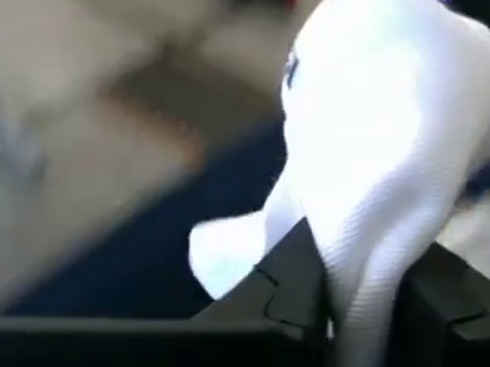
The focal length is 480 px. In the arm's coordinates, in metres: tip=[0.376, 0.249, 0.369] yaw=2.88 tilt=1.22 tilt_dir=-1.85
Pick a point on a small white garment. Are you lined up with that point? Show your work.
Small white garment: pixel (397, 88)
Where the gripper would land if it went straight down: (348, 228)
Error right in the image ≈ 0.006 m
Error up in the image ≈ 0.004 m
Image right, in the arm's axes = (cos(yaw), sin(yaw)) = (cos(2.88), sin(2.88)) = (-0.966, 0.259)
Image up, in the arm's axes = (-sin(yaw), cos(yaw)) = (-0.259, -0.966)
Move = error right * image right + error up * image up = 0.006 * (-0.966, 0.259) + 0.004 * (-0.259, -0.966) = (-0.007, -0.002) m
New position = tip + move = (0.376, 0.249) + (-0.007, -0.002) = (0.369, 0.247) m
Length of the move = sqrt((-0.007)^2 + (-0.002)^2) = 0.007 m
Lined up (within 0.02 m)? 0.007 < 0.02, so yes
